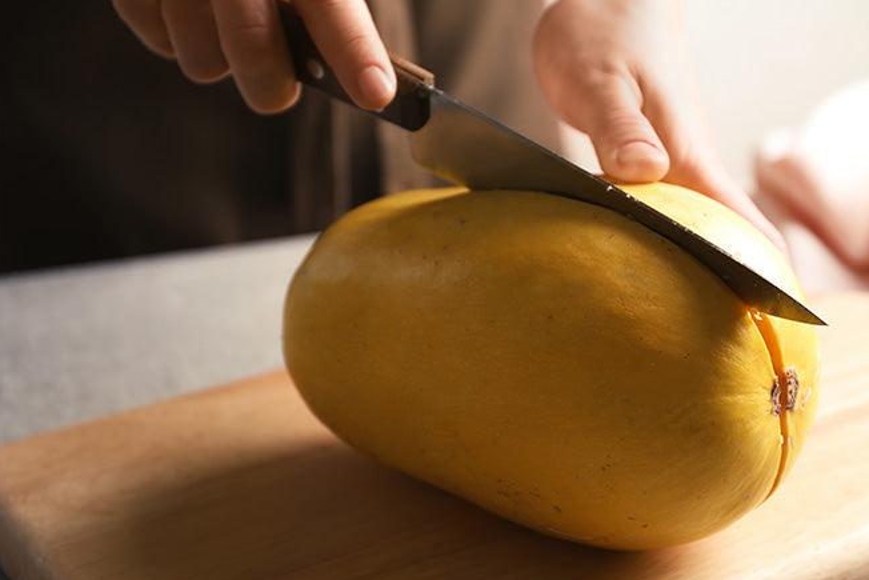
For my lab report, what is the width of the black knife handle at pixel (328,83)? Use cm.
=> 2.5cm
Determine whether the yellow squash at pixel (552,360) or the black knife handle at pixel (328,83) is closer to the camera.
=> The yellow squash
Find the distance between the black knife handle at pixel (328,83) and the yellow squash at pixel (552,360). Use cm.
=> 17.0cm
